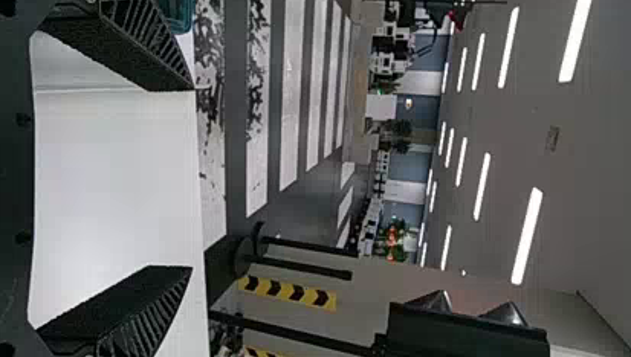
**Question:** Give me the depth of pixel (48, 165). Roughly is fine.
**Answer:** 36 centimetres

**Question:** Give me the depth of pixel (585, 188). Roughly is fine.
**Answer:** 282 centimetres

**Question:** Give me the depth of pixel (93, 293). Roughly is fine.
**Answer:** 44 centimetres

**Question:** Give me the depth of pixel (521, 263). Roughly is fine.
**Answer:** 389 centimetres

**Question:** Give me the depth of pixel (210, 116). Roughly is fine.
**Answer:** 198 centimetres

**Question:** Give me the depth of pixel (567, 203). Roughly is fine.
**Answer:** 309 centimetres

